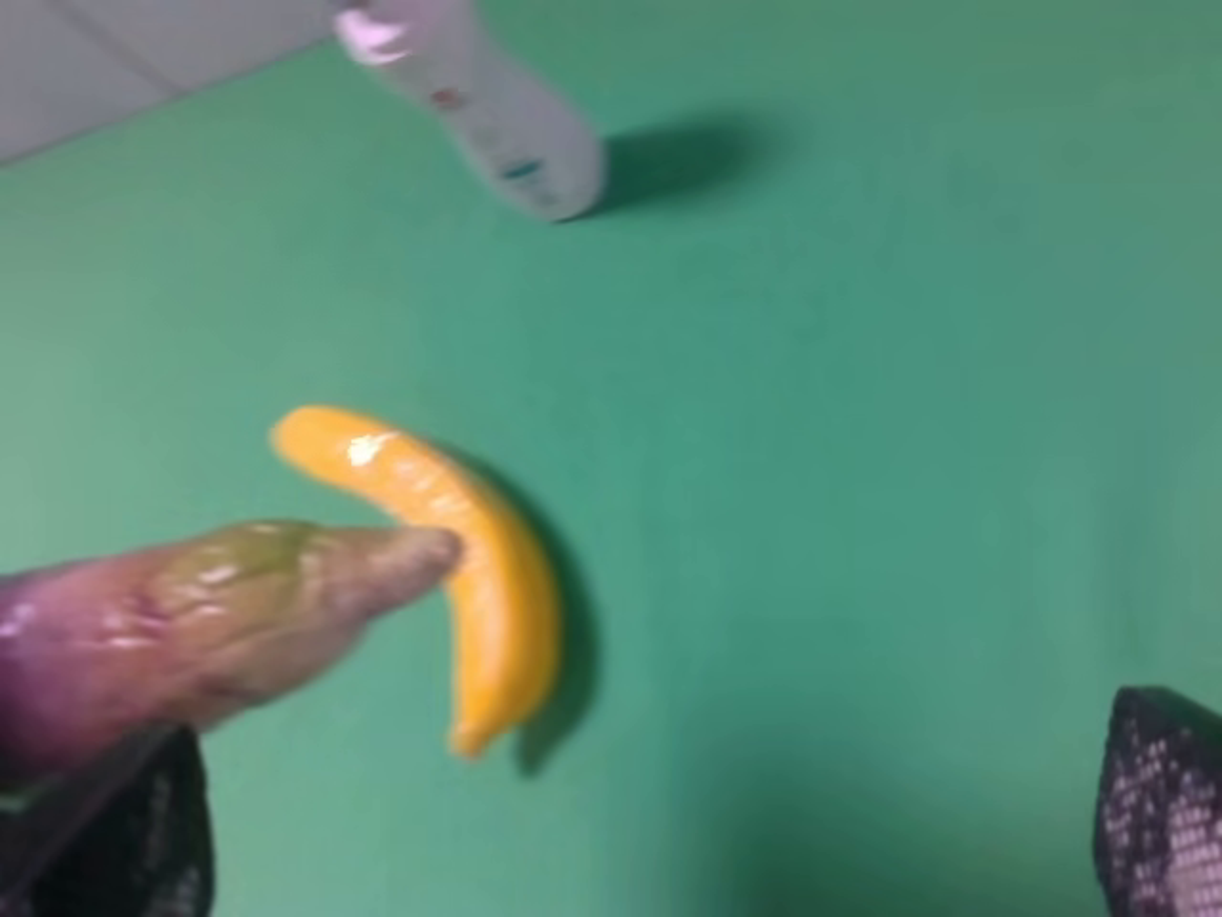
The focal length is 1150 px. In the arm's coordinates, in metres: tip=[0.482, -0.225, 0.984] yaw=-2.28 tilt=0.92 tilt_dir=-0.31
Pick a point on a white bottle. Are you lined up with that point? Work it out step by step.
White bottle: at (485, 107)
Going straight down, the gripper lands at: (1024, 910)
Offset right in the picture ≈ -0.145 m
Offset up in the picture ≈ 0.288 m
Picture right, in the arm's axes = (cos(yaw), sin(yaw)) = (cos(-2.28), sin(-2.28)) = (-0.651, -0.759)
Picture up, in the arm's axes = (-sin(yaw), cos(yaw)) = (0.759, -0.651)
Move = offset right × picture right + offset up × picture up = -0.145 × (-0.651, -0.759) + 0.288 × (0.759, -0.651) = (0.313, -0.077) m
New position = tip + move = (0.482, -0.225) + (0.313, -0.077) = (0.795, -0.302) m
Distance to move = √(0.313² + (-0.077)²) = 0.322 m
Lined up (within 0.02 m)? 0.322 ≥ 0.02, so no
